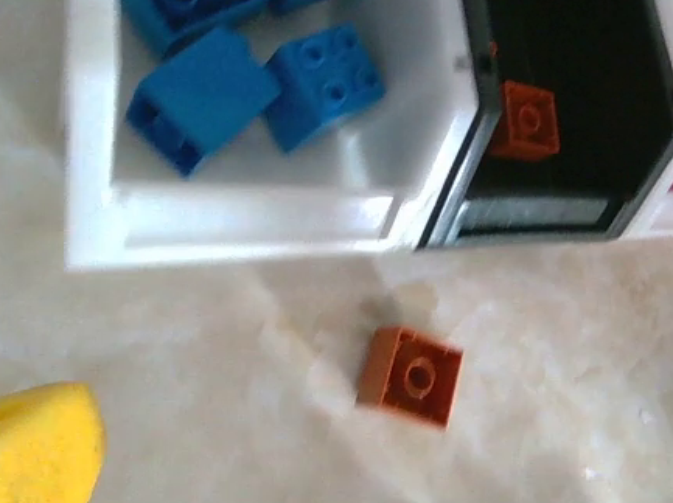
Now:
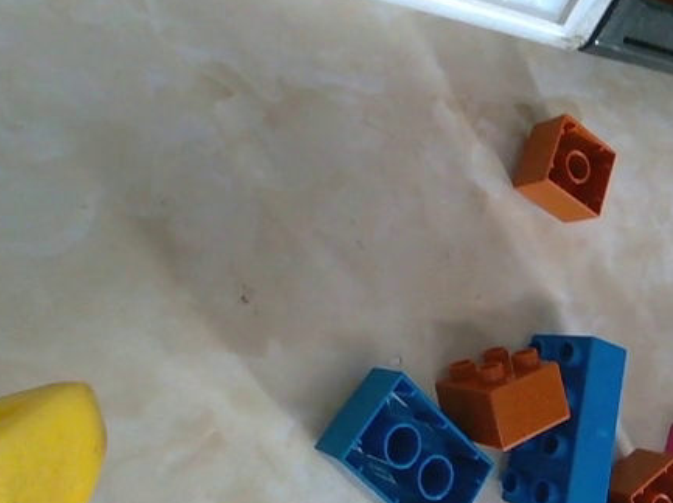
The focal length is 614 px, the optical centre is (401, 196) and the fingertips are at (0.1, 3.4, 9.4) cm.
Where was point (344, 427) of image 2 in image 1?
out of view
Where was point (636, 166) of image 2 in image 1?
[503, 334]
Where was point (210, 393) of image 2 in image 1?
out of view
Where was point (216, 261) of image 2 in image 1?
out of view
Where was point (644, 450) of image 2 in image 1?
out of view
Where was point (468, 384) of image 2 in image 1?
out of view
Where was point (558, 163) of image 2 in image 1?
[394, 383]
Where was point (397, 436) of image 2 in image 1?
out of view
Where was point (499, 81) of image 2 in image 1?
[338, 285]
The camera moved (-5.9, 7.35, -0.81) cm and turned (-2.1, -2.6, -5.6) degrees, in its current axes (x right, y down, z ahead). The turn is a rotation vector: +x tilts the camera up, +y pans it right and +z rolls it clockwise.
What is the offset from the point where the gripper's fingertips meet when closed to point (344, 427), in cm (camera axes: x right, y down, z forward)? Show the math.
Match in image 1: out of view, so can't triangulate
Depth: about 19.0 cm
Right of the camera = (x - centre x) * depth / focal length = (344 - 401) * 19.0 / 614 = -1.8 cm
Down from the camera = (y - centre y) * depth / focal length = (427 - 196) * 19.0 / 614 = 7.1 cm
From the fingertips = (right, down, depth) - fingertips = (-1.8, 7.1, 19.0) - (0.1, 3.4, 9.4) = (-1.9, 3.7, 9.6) cm
Would the fingertips close on that exact spot? no
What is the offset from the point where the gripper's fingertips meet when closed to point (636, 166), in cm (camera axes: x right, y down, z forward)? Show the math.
Match in image 1: (503, 334)
Lens distortion: small
Without the rotation = (503, 334) rotated by (2.1, 2.6, 5.6) degrees = (518, 322)
Shift in y = 322 - 166 = 156 px
Pixels from centre = 322 - 196 = 126 px
Depth = (focal length * move down - pixels from centre * move ahead) / shift = (614 * 7.35 - 126 * (-0.81)) / 156 = (4512.9 - (-102.06)) / 156 = 4614.96 / 156 = 29.6 cm
Right of the camera = (x - centre x) * depth / focal length = (636 - 401) * 29.6 / 614 = 11.3 cm
Down from the camera = (y - centre y) * depth / focal length = (166 - 196) * 29.6 / 614 = -1.4 cm
From the fingertips = (right, down, depth) - fingertips = (11.3, -1.4, 29.6) - (0.1, 3.4, 9.4) = (11.2, -4.8, 20.2) cm
Would the fingertips close on that exact spot? no
